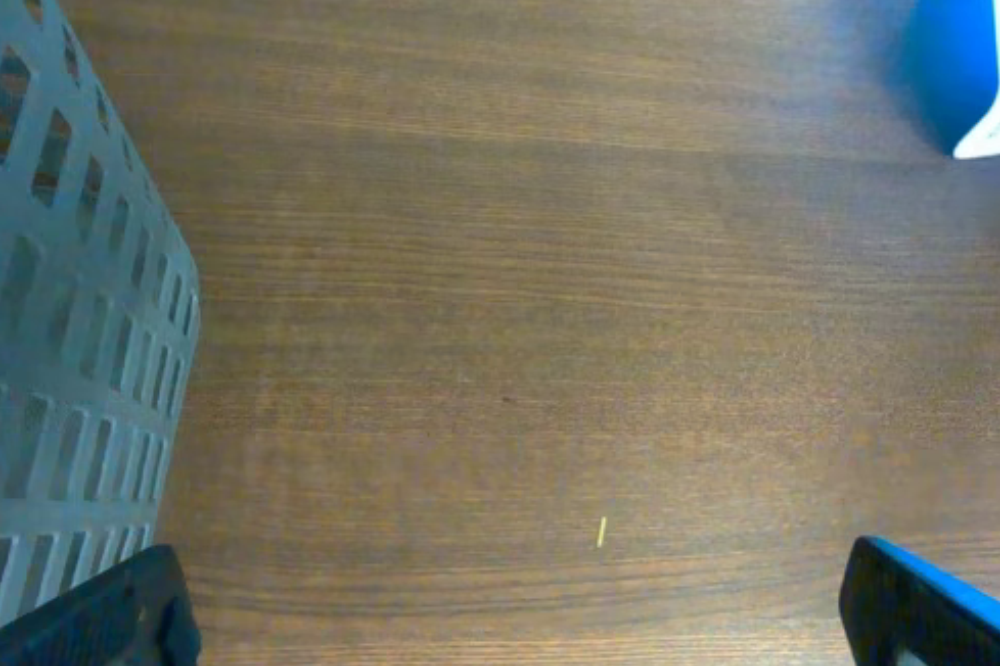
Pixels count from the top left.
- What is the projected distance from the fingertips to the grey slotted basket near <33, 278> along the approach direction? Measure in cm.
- about 10.5 cm
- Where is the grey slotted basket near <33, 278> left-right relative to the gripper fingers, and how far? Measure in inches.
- 5.4 in left
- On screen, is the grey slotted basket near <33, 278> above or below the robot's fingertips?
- above
